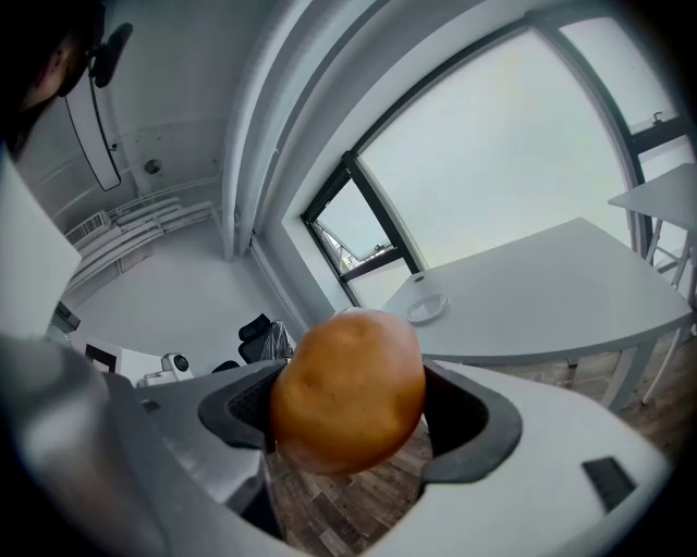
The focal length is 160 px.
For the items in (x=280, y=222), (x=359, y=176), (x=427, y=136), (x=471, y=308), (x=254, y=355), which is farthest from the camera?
(x=280, y=222)

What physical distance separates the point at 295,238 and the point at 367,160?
104.7cm

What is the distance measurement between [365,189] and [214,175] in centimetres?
229.3

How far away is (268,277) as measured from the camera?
209.0cm

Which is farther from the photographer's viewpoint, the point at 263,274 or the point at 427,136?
the point at 263,274

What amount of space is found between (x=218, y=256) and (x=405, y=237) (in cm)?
247.6

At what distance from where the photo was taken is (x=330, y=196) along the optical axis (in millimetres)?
1450

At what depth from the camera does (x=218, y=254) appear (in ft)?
6.622

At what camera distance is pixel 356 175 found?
1.152 metres

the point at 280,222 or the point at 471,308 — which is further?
the point at 280,222

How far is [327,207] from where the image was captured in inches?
64.44

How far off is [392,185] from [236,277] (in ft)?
7.551

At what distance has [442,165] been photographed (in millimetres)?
834

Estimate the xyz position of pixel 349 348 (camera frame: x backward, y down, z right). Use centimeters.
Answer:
(-7.5, 3.4, -0.1)

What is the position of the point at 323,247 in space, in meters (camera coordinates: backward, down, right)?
(-1.837, -0.340, -0.296)

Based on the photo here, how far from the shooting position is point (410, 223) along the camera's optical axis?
1.168 metres

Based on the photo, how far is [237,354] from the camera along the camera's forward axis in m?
1.870

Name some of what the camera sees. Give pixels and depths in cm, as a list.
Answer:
- fruit (349, 390): 6.4 cm
- plate (426, 309): 52.2 cm
